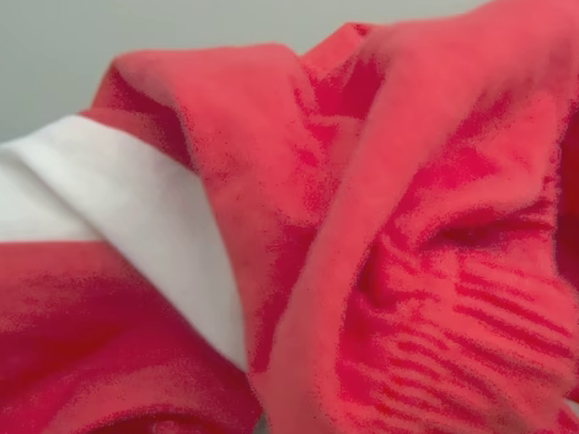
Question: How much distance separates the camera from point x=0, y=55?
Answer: From the lens, point x=0, y=55 is about 55.8cm away.

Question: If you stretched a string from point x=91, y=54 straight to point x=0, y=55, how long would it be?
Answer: The segment joining point x=91, y=54 and point x=0, y=55 has a length of 7.7cm.

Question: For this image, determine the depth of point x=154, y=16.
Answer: Point x=154, y=16 sits 60.6cm from the camera.

